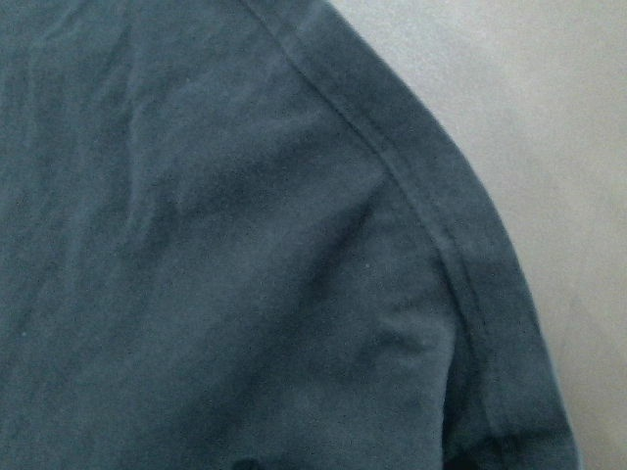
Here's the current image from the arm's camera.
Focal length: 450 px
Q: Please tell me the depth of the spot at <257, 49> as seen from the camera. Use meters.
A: The depth is 0.171 meters.
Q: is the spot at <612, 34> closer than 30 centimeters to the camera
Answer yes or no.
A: yes
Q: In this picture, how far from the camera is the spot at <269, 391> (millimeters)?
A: Estimated at 153 millimeters.
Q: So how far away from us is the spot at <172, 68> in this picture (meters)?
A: 0.180 meters, roughly.
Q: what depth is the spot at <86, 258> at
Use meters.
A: Roughly 0.178 meters from the viewpoint.
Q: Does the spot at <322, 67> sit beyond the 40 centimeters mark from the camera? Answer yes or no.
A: no
